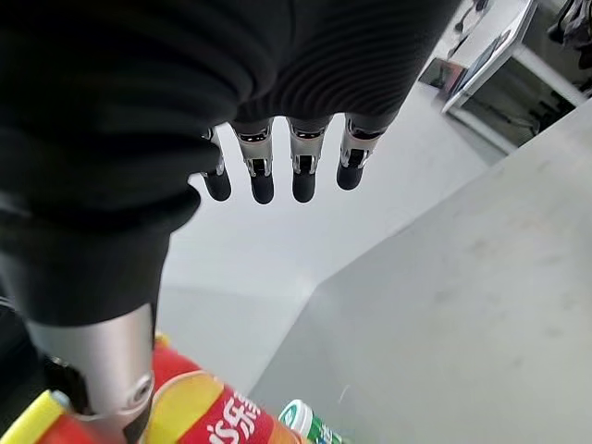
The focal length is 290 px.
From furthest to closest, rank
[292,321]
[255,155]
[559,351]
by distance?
[292,321], [559,351], [255,155]

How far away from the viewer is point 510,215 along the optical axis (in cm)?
33.8

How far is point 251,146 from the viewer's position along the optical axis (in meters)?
0.140

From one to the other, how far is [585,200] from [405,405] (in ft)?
0.817

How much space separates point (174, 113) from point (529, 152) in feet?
1.661

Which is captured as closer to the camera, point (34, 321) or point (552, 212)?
point (34, 321)

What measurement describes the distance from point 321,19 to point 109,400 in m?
0.099

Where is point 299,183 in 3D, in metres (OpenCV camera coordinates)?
(0.011, -0.033, 0.177)

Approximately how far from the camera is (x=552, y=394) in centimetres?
17.6

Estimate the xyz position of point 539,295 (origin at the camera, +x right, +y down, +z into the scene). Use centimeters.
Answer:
(20.9, 4.7, 23.3)

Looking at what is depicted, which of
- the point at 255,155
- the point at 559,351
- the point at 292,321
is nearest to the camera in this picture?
the point at 255,155

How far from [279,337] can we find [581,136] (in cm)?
82.2

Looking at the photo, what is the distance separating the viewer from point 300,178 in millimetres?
174

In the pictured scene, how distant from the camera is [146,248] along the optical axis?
0.199 feet

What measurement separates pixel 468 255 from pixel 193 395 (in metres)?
0.359

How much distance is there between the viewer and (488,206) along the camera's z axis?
39.3cm

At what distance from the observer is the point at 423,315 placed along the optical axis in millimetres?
351

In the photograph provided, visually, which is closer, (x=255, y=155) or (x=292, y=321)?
(x=255, y=155)

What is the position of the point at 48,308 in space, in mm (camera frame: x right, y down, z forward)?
(-47, 14, 59)

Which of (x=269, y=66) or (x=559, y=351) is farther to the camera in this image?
(x=559, y=351)

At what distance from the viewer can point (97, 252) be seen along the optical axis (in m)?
0.054

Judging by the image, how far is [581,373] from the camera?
0.558ft

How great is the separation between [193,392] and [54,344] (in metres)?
0.067
